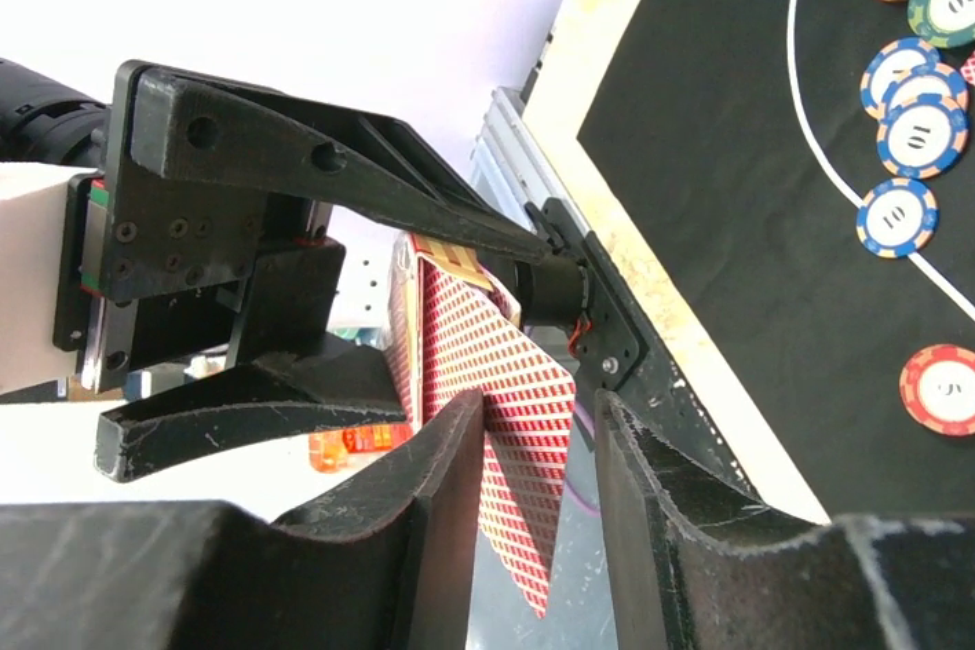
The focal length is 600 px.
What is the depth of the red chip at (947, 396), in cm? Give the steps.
True span: about 3.9 cm
Opposite edges: (932, 428), (970, 352)
Span in pixels = sqrt((970 - 932)^2 + (428 - 352)^2) = 85 px
Depth = focal length * true span / span in pixels = 600 * 3.9 / 85 = 27.5 cm
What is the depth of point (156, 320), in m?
0.176
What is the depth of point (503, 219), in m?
0.212
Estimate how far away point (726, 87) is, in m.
0.399
